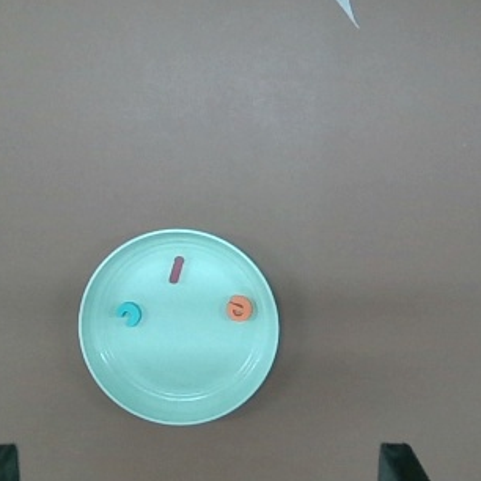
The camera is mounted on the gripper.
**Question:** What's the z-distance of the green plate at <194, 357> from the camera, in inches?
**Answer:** 24.4

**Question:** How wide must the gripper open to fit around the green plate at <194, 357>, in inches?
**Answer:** 7.7

